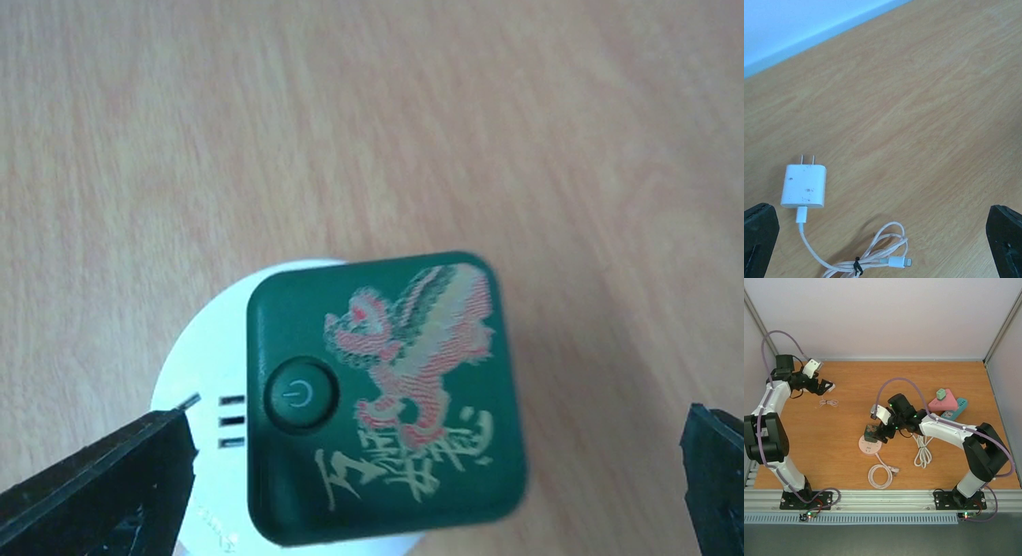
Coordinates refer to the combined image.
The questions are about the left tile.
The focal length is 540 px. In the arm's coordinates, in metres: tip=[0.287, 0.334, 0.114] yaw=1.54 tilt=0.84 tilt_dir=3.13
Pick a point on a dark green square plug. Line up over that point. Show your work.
Dark green square plug: pixel (385, 394)
Going straight down, the gripper lands at: (437, 442)
Gap right in the image ≈ -0.010 m
Gap up in the image ≈ 0.009 m
Image right, in the arm's axes = (cos(yaw), sin(yaw)) = (cos(1.54), sin(1.54)) = (0.031, 1.000)
Image up, in the arm's axes = (-sin(yaw), cos(yaw)) = (-1.000, 0.031)
Move = gap right × image right + gap up × image up = -0.010 × (0.031, 1.000) + 0.009 × (-1.000, 0.031) = (-0.009, -0.010) m
New position = tip + move = (0.287, 0.334) + (-0.009, -0.010) = (0.278, 0.324) m
Length of the move = √((-0.009)² + (-0.010)²) = 0.013 m
Lined up already (within 0.02 m)? 0.013 < 0.02, so yes
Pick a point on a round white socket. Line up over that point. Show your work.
Round white socket: pixel (208, 383)
Going straight down, the gripper lands at: (437, 442)
Gap right in the image ≈ -0.074 m
Gap up in the image ≈ 0.020 m
Image right, in the arm's axes = (cos(yaw), sin(yaw)) = (cos(1.54), sin(1.54)) = (0.031, 1.000)
Image up, in the arm's axes = (-sin(yaw), cos(yaw)) = (-1.000, 0.031)
Move = gap right × image right + gap up × image up = -0.074 × (0.031, 1.000) + 0.020 × (-1.000, 0.031) = (-0.022, -0.073) m
New position = tip + move = (0.287, 0.334) + (-0.022, -0.073) = (0.265, 0.261) m
Length of the move = √((-0.022)² + (-0.073)²) = 0.076 m
Lined up already (within 0.02 m)? 0.076 ≥ 0.02, so no
